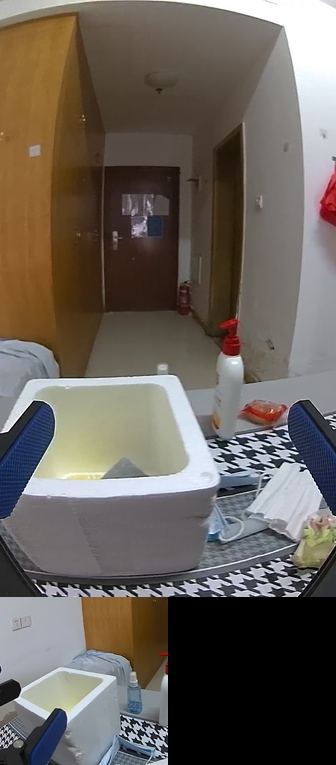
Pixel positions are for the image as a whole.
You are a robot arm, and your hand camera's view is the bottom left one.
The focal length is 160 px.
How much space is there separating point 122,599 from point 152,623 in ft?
2.417

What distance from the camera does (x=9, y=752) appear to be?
0.073m

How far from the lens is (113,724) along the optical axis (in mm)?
352

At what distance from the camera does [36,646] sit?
4.294 feet

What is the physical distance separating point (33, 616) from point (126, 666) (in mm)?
970

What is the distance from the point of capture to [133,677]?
1.345ft

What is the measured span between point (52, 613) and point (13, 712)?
0.920 m

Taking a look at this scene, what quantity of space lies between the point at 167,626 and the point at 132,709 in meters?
2.728

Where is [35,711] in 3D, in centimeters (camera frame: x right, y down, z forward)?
(-8.7, 5.3, 26.4)

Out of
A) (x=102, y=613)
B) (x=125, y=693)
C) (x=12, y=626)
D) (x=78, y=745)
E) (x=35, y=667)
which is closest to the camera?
(x=78, y=745)

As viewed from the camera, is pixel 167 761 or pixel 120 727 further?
pixel 120 727

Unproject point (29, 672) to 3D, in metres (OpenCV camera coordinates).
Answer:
(-0.477, -0.061, 1.307)

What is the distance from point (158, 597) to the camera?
182.5 centimetres

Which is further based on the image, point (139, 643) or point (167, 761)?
point (139, 643)

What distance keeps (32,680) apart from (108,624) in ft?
2.980

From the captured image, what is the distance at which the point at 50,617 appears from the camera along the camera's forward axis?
1.347 metres

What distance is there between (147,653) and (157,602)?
798 mm

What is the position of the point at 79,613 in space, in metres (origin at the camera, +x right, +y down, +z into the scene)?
(-0.076, -0.711, 1.600)

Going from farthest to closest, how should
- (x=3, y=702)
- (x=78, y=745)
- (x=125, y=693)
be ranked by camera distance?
1. (x=125, y=693)
2. (x=78, y=745)
3. (x=3, y=702)

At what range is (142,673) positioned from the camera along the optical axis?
1.724m

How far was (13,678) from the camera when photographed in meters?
1.198

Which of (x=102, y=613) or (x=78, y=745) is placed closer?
(x=78, y=745)

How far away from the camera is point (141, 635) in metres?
1.545
